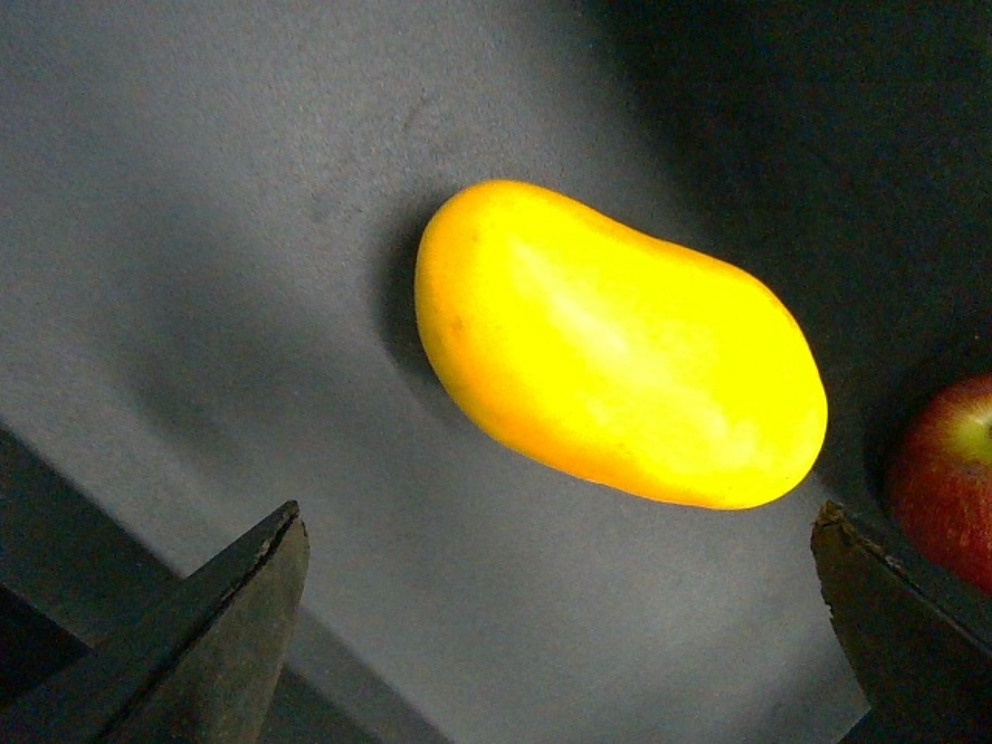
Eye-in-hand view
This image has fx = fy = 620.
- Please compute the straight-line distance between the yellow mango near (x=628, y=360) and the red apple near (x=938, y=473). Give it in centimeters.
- ~13.3 cm
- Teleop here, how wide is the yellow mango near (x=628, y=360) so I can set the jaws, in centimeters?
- ~5.3 cm
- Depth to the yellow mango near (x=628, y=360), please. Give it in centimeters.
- ~12.0 cm
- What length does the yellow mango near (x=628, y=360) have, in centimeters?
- ~9.9 cm
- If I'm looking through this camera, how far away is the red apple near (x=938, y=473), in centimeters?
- ~18.7 cm
